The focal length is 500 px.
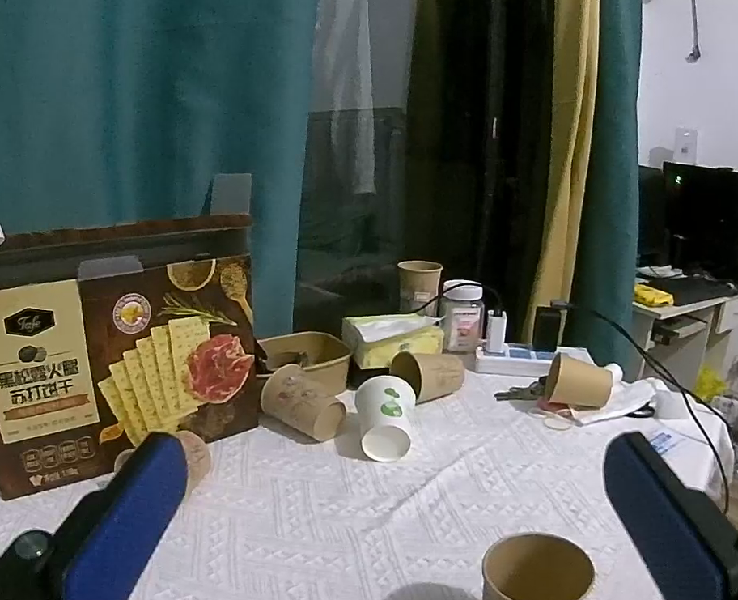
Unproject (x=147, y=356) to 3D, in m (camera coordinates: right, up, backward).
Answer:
(-0.229, -0.059, -0.477)

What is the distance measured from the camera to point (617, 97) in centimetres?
106.2

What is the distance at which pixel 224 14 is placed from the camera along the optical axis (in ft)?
1.692

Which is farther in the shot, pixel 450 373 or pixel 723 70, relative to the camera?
pixel 723 70

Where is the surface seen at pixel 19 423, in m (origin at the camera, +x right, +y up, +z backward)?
(-0.344, -0.122, -0.389)

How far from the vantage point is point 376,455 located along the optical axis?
21.01 inches

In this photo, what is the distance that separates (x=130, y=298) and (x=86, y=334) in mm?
59

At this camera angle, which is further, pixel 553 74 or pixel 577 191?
pixel 577 191

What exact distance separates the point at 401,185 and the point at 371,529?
3.862ft

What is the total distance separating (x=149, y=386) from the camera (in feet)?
1.590

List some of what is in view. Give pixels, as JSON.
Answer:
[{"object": "brown paper cup", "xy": [533, 598]}]

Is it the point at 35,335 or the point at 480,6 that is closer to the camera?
the point at 35,335

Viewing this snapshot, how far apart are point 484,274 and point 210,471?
1.003 m

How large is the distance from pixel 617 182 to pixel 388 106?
722mm

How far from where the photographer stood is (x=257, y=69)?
555 millimetres

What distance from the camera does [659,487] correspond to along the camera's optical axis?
0.077 metres

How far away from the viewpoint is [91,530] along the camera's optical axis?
0.067 meters

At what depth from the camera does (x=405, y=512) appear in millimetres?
449
